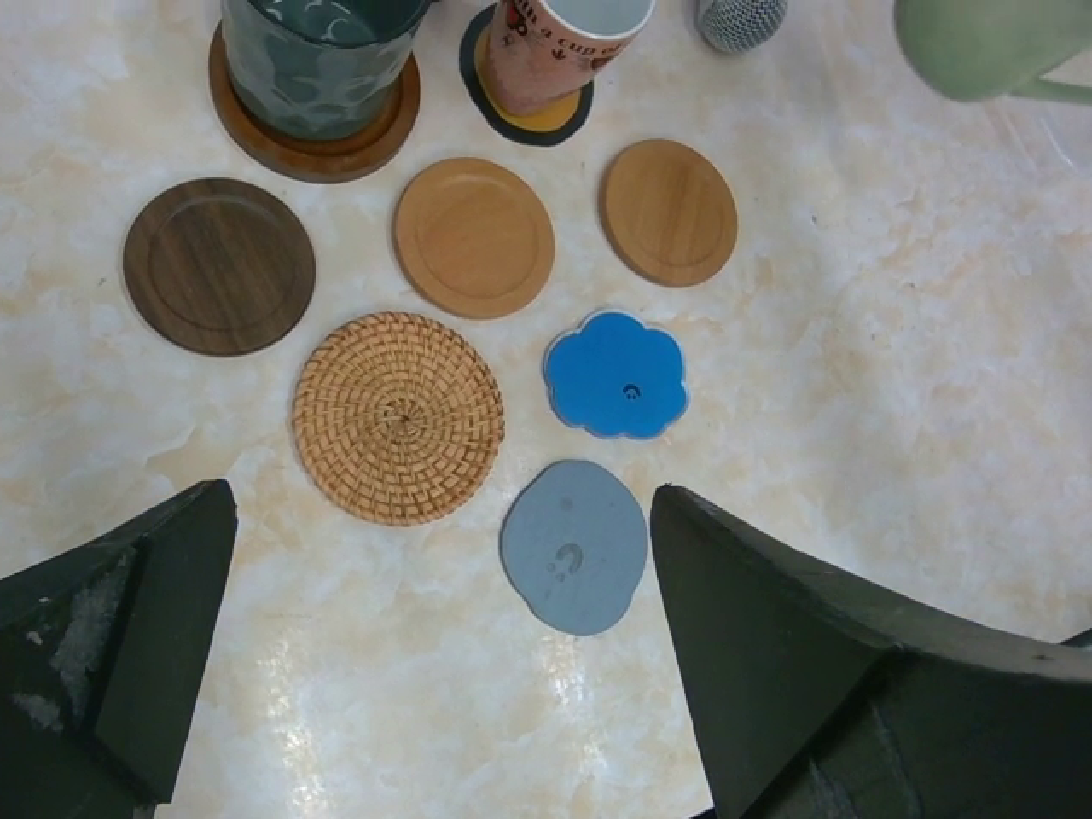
Judging by the image, how wide do you think the brown coaster at pixel [396, 393] is (centimetres)? Round it. Answer: 11
The pink cup or the black-and-orange coaster at pixel [543, 128]: which one is farther away from the camera? Answer: black-and-orange coaster
how far away is the brown coaster at pixel [396, 393] from the camera in this shot
Report lengths in centimetres. Round it. Answer: 37
